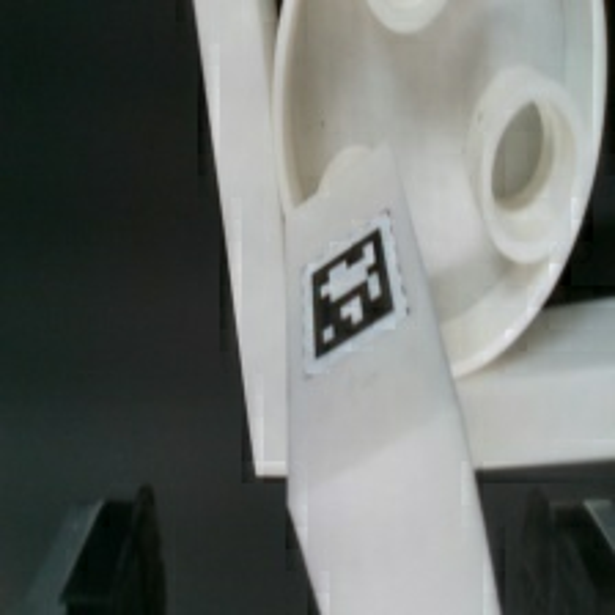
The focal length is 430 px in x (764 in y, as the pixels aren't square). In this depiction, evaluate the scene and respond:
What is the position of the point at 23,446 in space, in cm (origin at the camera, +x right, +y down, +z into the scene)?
(-14.8, 4.2, 22.3)

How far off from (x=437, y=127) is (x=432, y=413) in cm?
9.4

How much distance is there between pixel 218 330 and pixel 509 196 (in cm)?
12.5

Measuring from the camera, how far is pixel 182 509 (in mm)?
220

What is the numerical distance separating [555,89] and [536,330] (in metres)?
0.057

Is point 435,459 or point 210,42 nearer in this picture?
point 435,459

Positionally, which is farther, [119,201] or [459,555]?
[119,201]

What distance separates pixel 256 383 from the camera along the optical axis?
167 millimetres

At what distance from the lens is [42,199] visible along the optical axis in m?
0.192

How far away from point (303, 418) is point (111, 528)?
0.133 feet

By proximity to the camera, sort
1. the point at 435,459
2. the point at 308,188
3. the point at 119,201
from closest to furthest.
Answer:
1. the point at 435,459
2. the point at 308,188
3. the point at 119,201

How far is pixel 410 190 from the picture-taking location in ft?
0.546

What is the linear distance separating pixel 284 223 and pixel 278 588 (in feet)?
0.400

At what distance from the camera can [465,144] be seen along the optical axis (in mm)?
161

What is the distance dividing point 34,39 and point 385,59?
0.464 ft

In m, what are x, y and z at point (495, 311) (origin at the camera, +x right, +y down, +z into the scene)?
(0.068, 0.002, 0.161)

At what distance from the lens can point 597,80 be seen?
0.132m

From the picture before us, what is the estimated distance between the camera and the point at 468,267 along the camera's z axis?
0.170 metres

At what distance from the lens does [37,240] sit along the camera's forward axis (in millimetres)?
197

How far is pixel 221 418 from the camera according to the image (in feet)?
0.675

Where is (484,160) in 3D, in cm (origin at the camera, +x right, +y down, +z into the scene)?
(5.6, -2.6, 14.1)

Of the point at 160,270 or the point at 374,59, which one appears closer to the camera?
the point at 374,59

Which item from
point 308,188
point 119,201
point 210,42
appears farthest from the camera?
point 119,201
